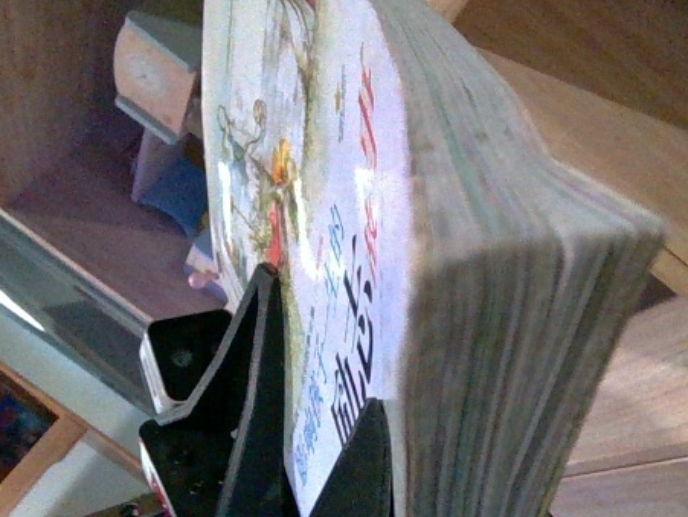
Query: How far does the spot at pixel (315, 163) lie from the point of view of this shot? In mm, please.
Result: Approximately 134 mm
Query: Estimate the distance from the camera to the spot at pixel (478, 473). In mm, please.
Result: Approximately 63 mm
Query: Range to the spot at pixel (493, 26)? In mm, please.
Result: Approximately 328 mm
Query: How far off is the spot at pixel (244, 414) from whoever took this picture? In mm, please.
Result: Approximately 175 mm
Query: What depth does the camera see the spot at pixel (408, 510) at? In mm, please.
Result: Approximately 64 mm
